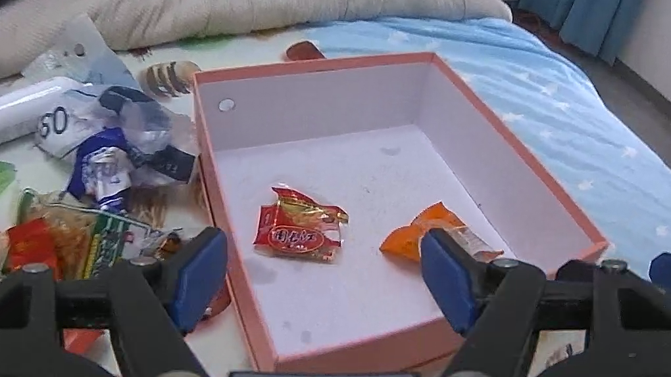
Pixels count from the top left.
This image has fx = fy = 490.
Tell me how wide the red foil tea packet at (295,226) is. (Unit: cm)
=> 8.9
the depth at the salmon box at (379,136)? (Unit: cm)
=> 64.4
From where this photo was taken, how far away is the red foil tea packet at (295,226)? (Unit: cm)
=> 48.8
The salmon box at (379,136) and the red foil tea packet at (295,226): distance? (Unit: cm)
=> 20.5
